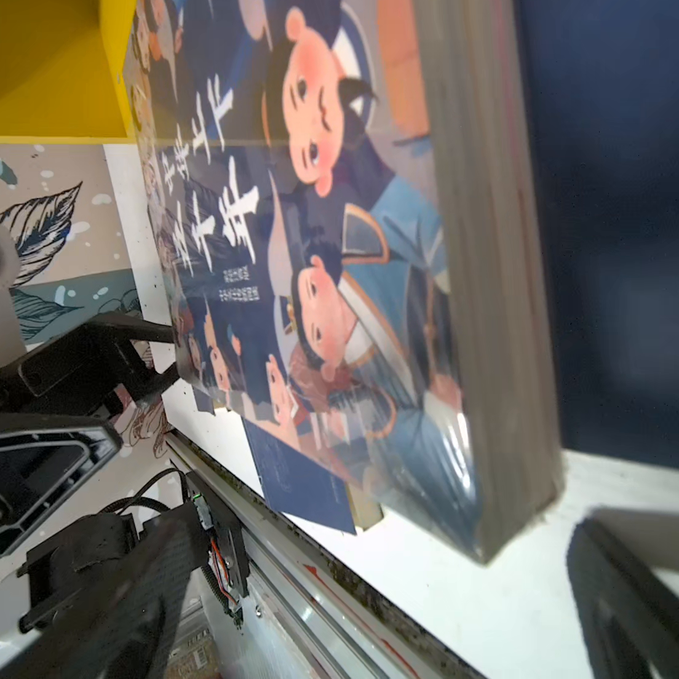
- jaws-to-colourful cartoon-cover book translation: Left by 2 cm / up by 9 cm / forward by 5 cm.
